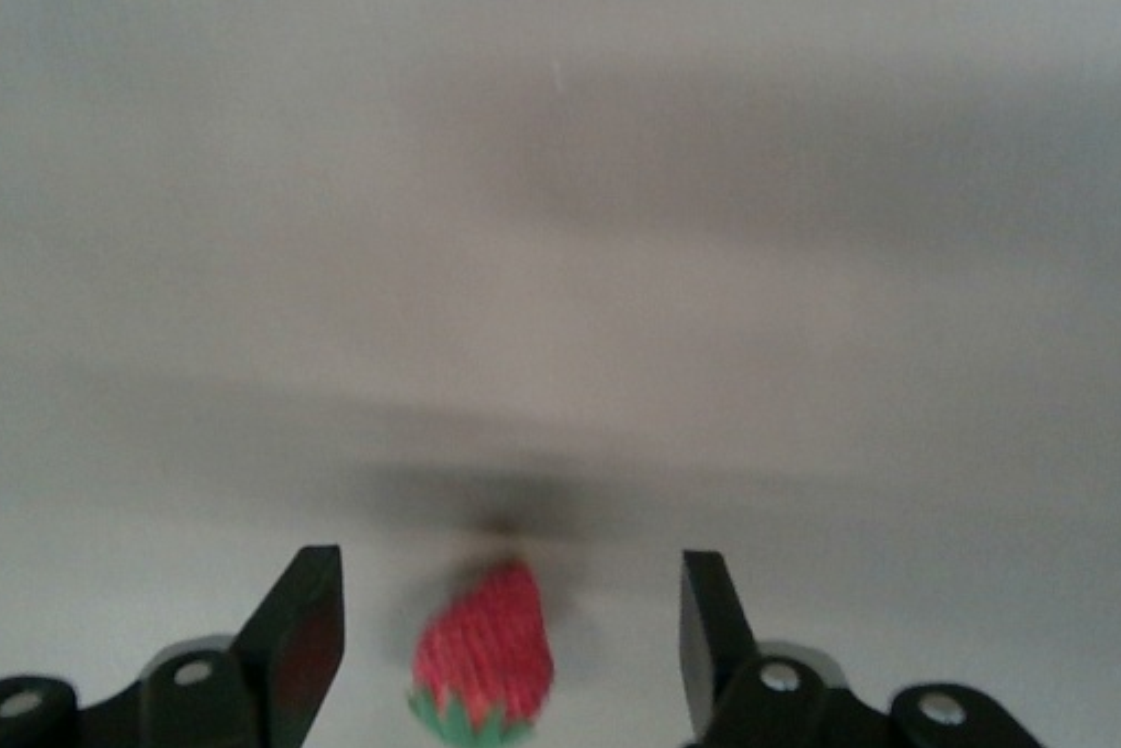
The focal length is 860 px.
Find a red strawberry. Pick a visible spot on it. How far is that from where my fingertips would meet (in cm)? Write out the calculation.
Where the fingertips would meet: pixel (516, 590), depth ≈ 16.4 cm
Red strawberry: pixel (482, 656), depth ≈ 18.2 cm
Forward = object depth − fingertip depth = 18.2 − 16.4 = 1.8 cm
Right of the fingertips ≈ -0.9 cm
Down from the fingertips ≈ 2.1 cm
Total distance = √(forward² + right² + down²) = √(1.8² + (-0.9)² + 2.1²) = 2.9 cm
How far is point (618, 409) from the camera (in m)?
0.179
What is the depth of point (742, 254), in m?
0.165
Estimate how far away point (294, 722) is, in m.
0.127
